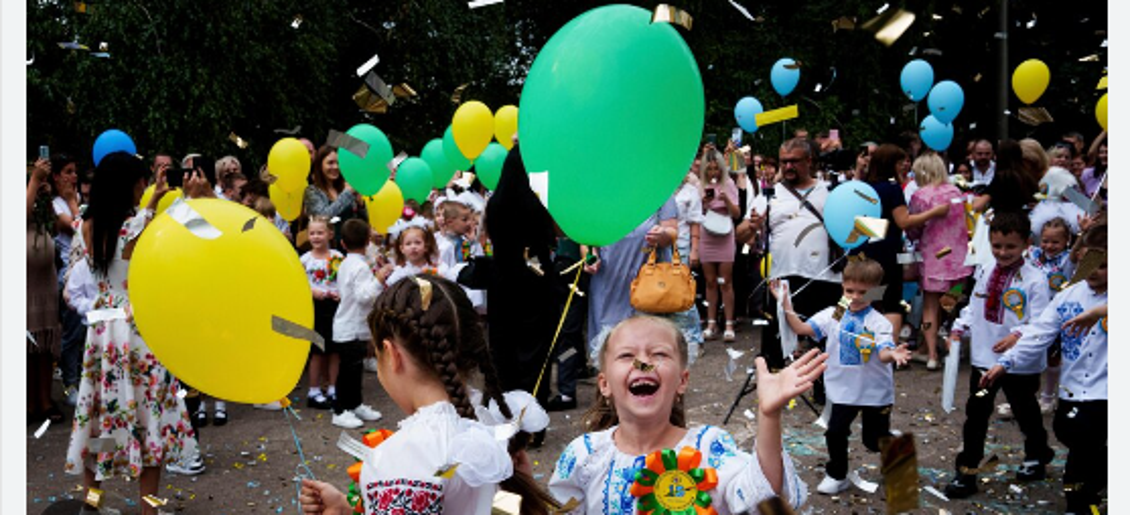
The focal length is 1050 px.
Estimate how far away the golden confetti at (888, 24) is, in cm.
268.8
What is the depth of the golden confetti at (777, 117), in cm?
407.0
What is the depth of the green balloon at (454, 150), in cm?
882.4
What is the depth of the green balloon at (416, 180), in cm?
828.1
